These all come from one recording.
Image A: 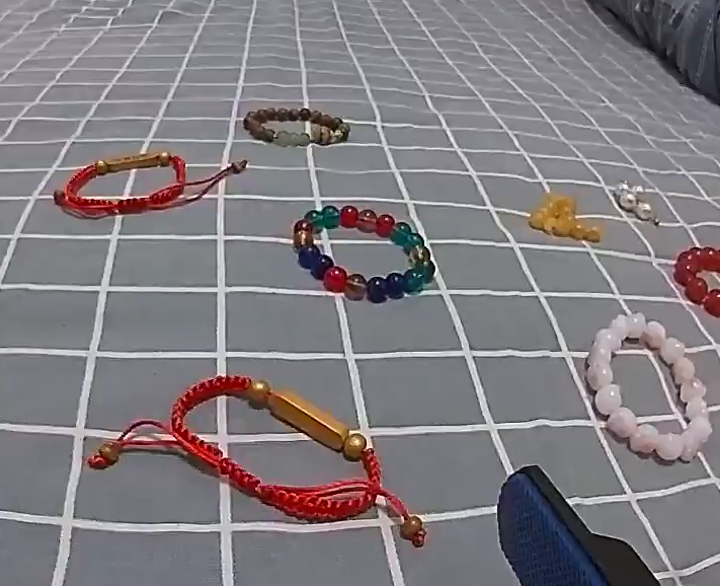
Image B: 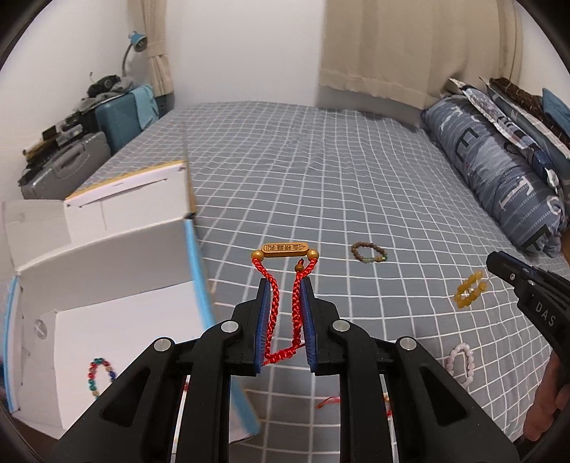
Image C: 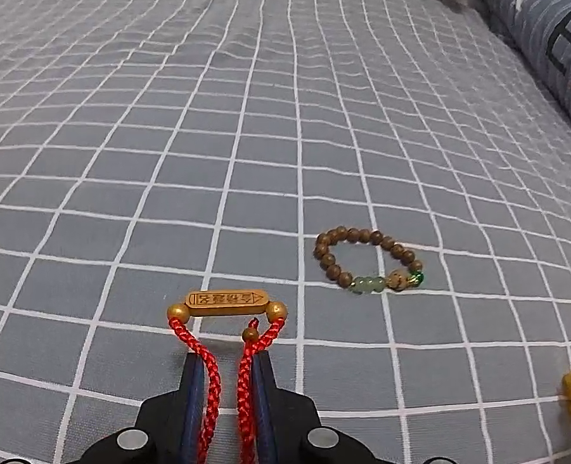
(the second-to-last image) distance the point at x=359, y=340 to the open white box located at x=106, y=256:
29 cm
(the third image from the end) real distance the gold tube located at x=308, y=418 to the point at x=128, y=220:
15 cm
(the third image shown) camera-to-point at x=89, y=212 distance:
22 cm
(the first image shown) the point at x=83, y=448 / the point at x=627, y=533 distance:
19 cm
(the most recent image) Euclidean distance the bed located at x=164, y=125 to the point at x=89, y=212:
12 cm
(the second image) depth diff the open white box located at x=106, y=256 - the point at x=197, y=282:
3 cm
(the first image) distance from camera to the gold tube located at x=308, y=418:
21 cm
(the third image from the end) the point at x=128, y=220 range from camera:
29 cm
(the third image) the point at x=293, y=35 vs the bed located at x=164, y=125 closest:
the bed located at x=164, y=125
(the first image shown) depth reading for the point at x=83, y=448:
19 cm
